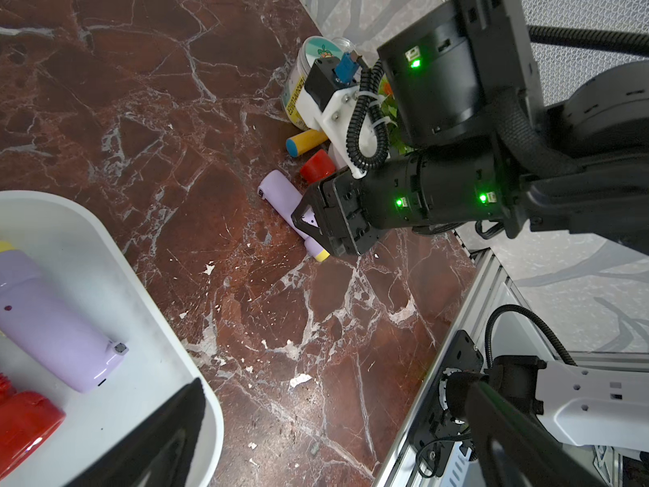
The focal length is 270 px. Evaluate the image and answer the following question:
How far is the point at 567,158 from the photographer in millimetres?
129

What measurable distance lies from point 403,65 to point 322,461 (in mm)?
363

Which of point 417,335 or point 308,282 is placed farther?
point 417,335

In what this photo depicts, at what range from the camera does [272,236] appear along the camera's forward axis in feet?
1.16

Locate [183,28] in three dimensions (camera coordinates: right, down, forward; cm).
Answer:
(-18.8, -27.1, 37.2)

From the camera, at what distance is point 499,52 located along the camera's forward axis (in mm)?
129

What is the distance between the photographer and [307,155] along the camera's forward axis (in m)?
0.42

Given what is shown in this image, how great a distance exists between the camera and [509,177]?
6.34 inches

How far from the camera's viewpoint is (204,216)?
1.050 ft

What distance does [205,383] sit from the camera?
22.0cm

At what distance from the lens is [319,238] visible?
0.889ft

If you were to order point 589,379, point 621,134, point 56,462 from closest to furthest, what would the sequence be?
1. point 621,134
2. point 56,462
3. point 589,379

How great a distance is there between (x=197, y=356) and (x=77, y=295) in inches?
4.50

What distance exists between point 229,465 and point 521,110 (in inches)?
13.89

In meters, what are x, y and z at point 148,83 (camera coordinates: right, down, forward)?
(-0.208, -0.177, 0.329)

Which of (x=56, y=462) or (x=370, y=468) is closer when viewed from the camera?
(x=56, y=462)

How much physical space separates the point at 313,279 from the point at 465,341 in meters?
0.30
